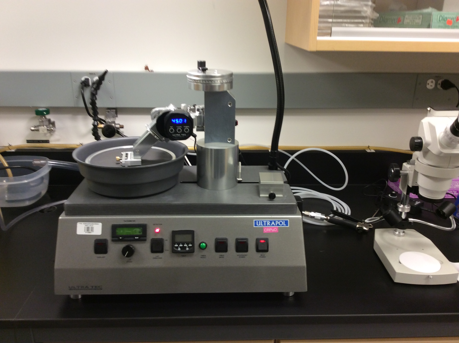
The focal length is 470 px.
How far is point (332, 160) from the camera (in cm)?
121.7
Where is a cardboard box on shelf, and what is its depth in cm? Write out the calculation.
Position in the image: (404, 19)
Opposite edges: (373, 22), (431, 19)
Apparent size = sqrt((431 - 373)^2 + (22 - 19)^2) = 58 px
True size ≈ 11.9 cm
Distance = focal length * true size / apparent size = 470 * 11.9 / 58 = 96.4 cm
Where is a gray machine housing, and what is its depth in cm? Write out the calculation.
Position in the image: (183, 266)
Opposite edges: (56, 247), (302, 236)
Apparent size = sqrt((302 - 56)^2 + (247 - 236)^2) = 246 px
True size ≈ 42.3 cm
Distance = focal length * true size / apparent size = 470 * 42.3 / 246 = 80.8 cm
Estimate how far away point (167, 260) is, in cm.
79.9
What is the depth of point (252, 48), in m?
1.156
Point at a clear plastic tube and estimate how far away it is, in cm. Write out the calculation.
Position in the image: (57, 164)
Opposite edges: (33, 161), (77, 166)
Apparent size = sqrt((77 - 33)^2 + (166 - 161)^2) = 44 px
True size ≈ 10.5 cm
Distance = focal length * true size / apparent size = 470 * 10.5 / 44 = 112.2 cm
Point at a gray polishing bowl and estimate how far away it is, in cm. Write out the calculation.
Position in the image: (130, 174)
Opposite edges: (79, 169), (180, 171)
Apparent size = sqrt((180 - 79)^2 + (171 - 169)^2) = 101 px
True size ≈ 17.6 cm
Distance = focal length * true size / apparent size = 470 * 17.6 / 101 = 81.9 cm
